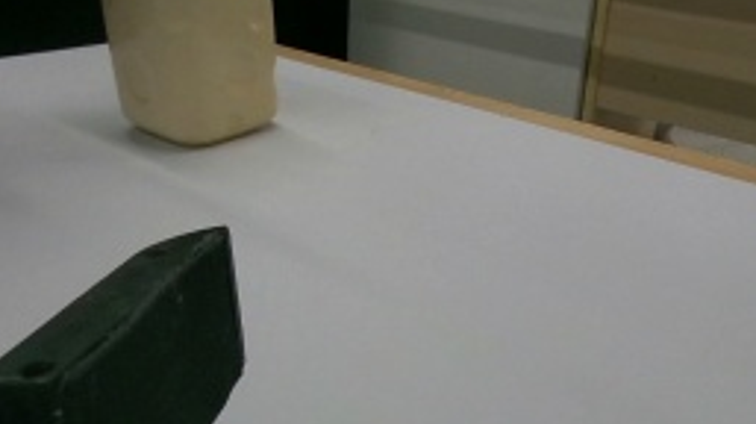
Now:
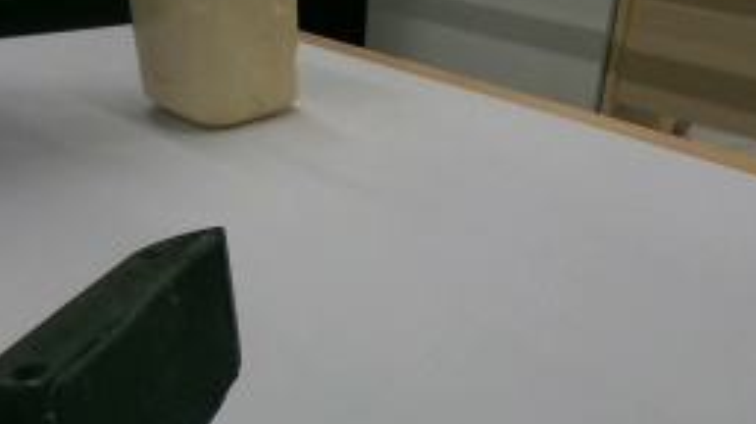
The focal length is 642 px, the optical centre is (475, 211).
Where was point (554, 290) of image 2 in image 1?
[535, 299]
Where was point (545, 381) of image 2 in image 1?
[528, 390]
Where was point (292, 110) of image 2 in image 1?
[272, 126]
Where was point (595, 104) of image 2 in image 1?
[577, 111]
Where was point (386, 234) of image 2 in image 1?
[368, 248]
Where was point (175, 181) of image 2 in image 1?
[154, 201]
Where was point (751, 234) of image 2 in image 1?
[729, 236]
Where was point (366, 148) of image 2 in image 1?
[346, 162]
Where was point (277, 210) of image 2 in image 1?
[259, 227]
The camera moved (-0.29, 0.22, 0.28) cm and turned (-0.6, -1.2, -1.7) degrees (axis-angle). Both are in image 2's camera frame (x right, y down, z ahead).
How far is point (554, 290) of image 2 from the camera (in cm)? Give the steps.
In image 1: (535, 299)
Lens distortion: small
Without the rotation = (535, 299) rotated by (0.6, 1.2, 1.7) degrees = (546, 294)
Shift in x = 546 - 554 = -8 px, too small to triangulate
Depth: about 27.6 cm
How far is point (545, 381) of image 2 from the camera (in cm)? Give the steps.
In image 1: (528, 390)
Lens distortion: small
Without the rotation = (528, 390) rotated by (0.6, 1.2, 1.7) degrees = (536, 385)
Shift in x = 536 - 545 = -9 px, too small to triangulate
Depth: about 22.4 cm
